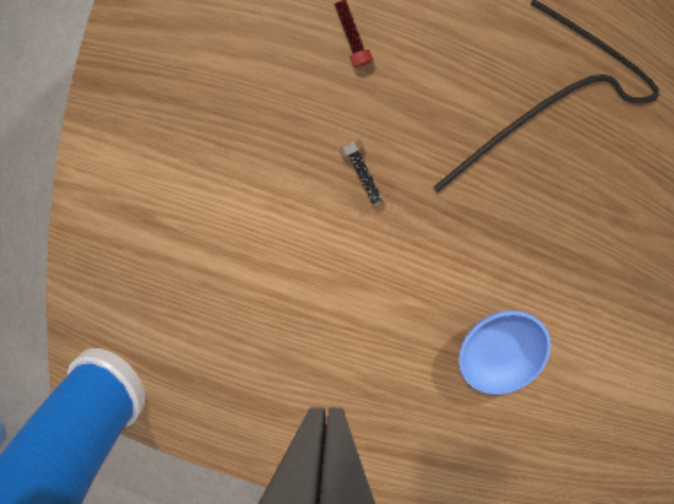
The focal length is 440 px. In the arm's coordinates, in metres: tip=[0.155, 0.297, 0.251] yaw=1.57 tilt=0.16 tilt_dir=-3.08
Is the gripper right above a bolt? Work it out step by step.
Bolt: at (361, 170)
Going straight down, the gripper lands at: (356, 206)
Offset right in the picture ≈ 0.004 m
Offset up in the picture ≈ 0.029 m
Picture right, in the arm's axes = (cos(yaw), sin(yaw)) = (cos(1.57), sin(1.57)) = (0.001, 1.000)
Picture up, in the arm's axes = (-sin(yaw), cos(yaw)) = (-1.000, 0.001)
Move = offset right * picture right + offset up * picture up = 0.004 * (0.001, 1.000) + 0.029 * (-1.000, 0.001) = (-0.029, 0.004) m
Target = tip + move = (0.155, 0.297) + (-0.029, 0.004) = (0.126, 0.301) m
Distance to move = sqrt((-0.029)^2 + 0.004^2) = 0.029 m
Lined up (within 0.02 m)? 0.029 >= 0.02, so no
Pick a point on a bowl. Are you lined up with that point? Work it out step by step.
Bowl: at (505, 352)
Going straight down, the gripper lands at: (356, 206)
Offset right in the picture ≈ 0.129 m
Offset up in the picture ≈ -0.129 m
Picture right, in the arm's axes = (cos(yaw), sin(yaw)) = (cos(1.57), sin(1.57)) = (0.001, 1.000)
Picture up, in the arm's axes = (-sin(yaw), cos(yaw)) = (-1.000, 0.001)
Move = offset right * picture right + offset up * picture up = 0.129 * (0.001, 1.000) + (-0.129) * (-1.000, 0.001) = (0.129, 0.129) m
Target = tip + move = (0.155, 0.297) + (0.129, 0.129) = (0.284, 0.426) m
Distance to move = sqrt(0.129^2 + 0.129^2) = 0.182 m
Lined up (within 0.02 m)? 0.182 >= 0.02, so no
